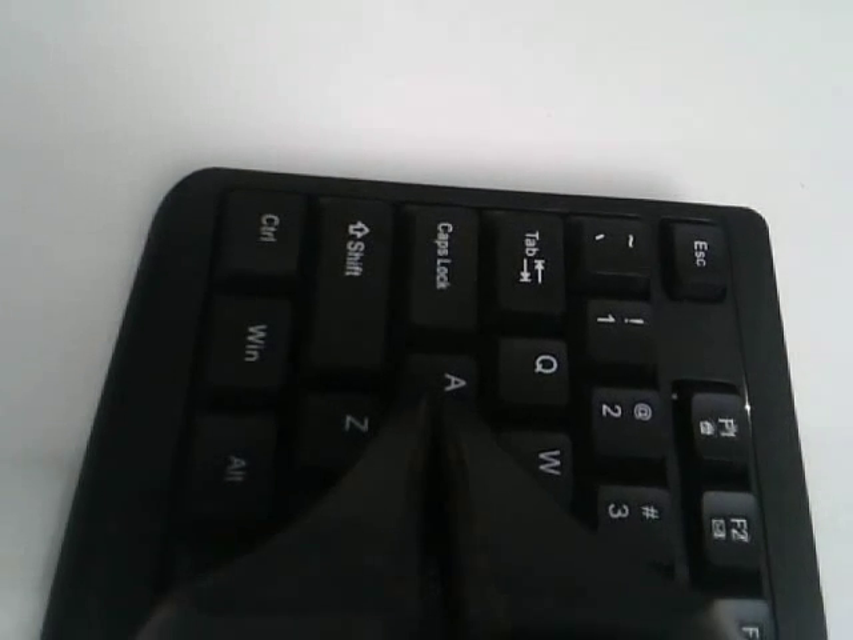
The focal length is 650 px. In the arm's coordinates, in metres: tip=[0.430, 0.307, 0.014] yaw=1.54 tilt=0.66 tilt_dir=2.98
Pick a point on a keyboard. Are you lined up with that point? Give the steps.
Keyboard: at (608, 327)
Spot straight below the gripper: (417, 479)
Error right in the image ~ 0.037 m
Error up in the image ~ 0.031 m
Image right, in the arm's axes = (cos(yaw), sin(yaw)) = (cos(1.54), sin(1.54)) = (0.031, 1.000)
Image up, in the arm's axes = (-sin(yaw), cos(yaw)) = (-1.000, 0.031)
Move = error right * image right + error up * image up = 0.037 * (0.031, 1.000) + 0.031 * (-1.000, 0.031) = (-0.030, 0.038) m
New position = tip + move = (0.430, 0.307) + (-0.030, 0.038) = (0.400, 0.345) m
Length of the move = sqrt((-0.030)**2 + 0.038**2) = 0.048 m
Lined up (within 0.02 m)? 0.048 >= 0.02, so no
